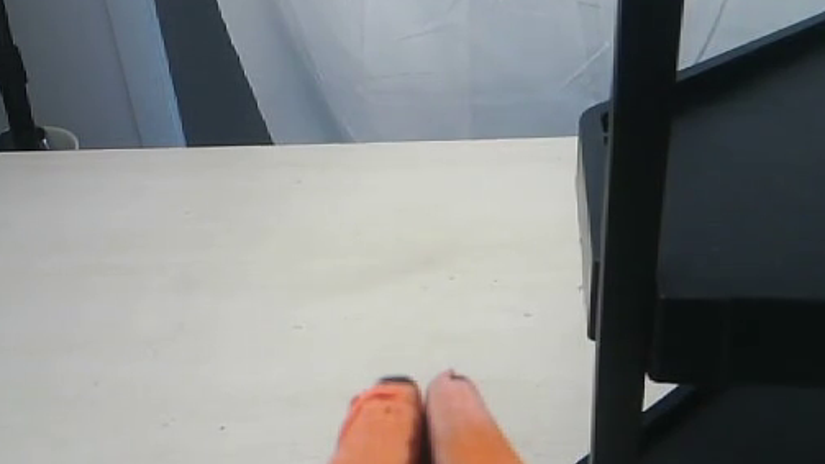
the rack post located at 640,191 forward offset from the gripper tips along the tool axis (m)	0.078
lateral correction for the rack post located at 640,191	right
